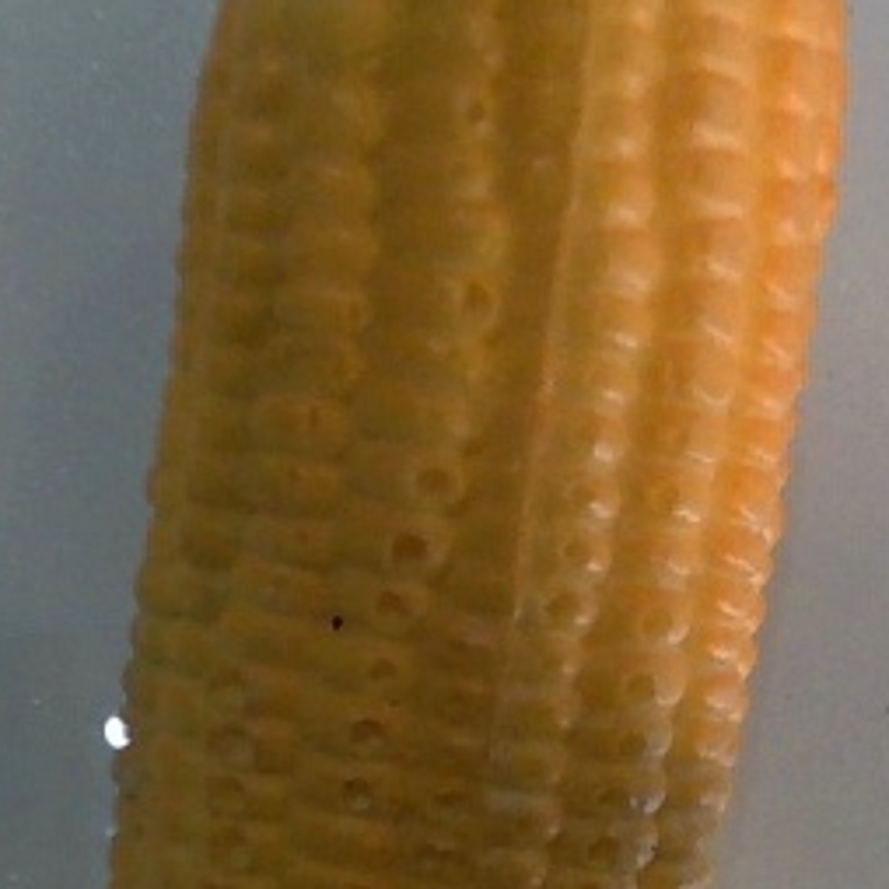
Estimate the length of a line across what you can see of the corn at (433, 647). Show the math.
Actual span ≈ 4.5 cm
Edges: (137, 613), (748, 685)
Span in the image = √((748 - 137)² + (685 - 613)²) = 615 px
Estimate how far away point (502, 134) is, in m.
0.087
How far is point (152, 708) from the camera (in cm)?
10.2
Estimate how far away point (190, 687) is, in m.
0.097
